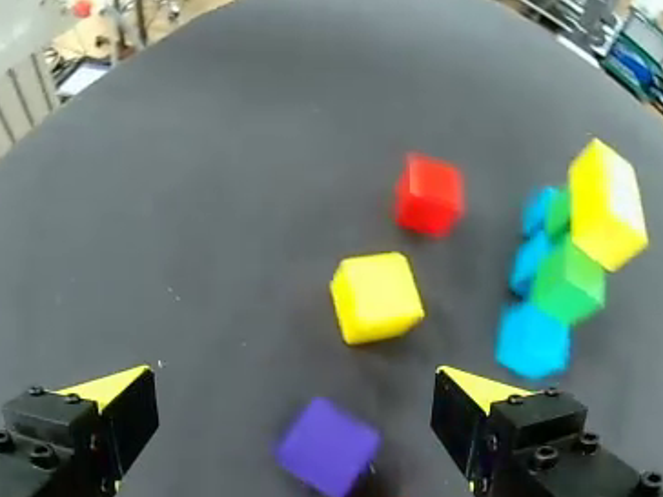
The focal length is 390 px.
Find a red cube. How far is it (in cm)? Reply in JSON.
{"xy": [432, 182], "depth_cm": 20.9}
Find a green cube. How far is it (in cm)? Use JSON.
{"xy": [571, 279], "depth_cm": 15.4}
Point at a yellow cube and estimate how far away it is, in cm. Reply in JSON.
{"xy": [611, 233], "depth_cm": 14.6}
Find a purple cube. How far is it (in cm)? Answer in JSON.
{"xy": [326, 450], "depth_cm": 12.8}
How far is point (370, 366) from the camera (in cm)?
17.9
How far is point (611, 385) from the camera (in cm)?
18.9
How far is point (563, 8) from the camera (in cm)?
239.9
